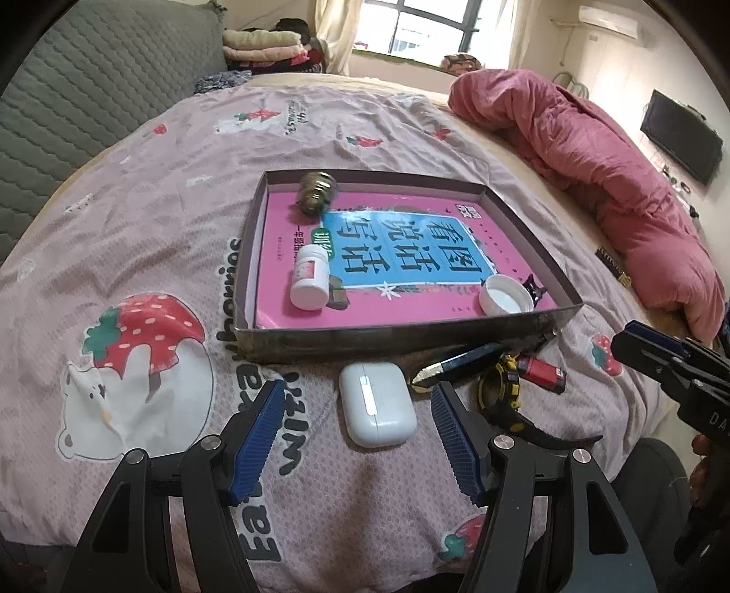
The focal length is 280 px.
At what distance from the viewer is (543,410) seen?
0.609 feet

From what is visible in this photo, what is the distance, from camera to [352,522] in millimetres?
130

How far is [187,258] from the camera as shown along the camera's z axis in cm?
22.4

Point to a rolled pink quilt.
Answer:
(593, 173)

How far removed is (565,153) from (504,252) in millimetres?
544

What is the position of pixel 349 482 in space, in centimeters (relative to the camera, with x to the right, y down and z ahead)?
(-0.6, 9.9, 14.3)

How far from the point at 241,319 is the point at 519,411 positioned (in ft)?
0.698

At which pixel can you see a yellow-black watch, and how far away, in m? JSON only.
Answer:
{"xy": [499, 388], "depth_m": 0.174}

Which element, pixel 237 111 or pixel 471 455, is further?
pixel 237 111

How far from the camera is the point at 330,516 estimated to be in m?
0.130

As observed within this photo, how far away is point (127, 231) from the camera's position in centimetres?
22.0

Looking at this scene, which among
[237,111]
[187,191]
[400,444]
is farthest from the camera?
[237,111]

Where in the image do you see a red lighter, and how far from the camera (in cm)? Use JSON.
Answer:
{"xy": [542, 372], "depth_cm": 20.5}

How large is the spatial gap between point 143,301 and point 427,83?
124.06 inches

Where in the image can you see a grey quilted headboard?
(91, 91)

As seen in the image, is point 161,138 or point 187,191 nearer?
point 187,191

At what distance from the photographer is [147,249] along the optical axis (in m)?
0.215

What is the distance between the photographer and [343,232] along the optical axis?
0.271 m

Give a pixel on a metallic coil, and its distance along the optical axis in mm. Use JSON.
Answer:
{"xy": [316, 189], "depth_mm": 258}

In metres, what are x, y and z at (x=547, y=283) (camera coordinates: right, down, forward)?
(0.206, -0.033, 0.259)

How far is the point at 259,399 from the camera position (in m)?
0.099

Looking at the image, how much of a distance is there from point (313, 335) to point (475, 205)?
316mm

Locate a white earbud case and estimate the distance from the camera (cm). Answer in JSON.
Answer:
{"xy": [376, 403], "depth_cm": 16.3}
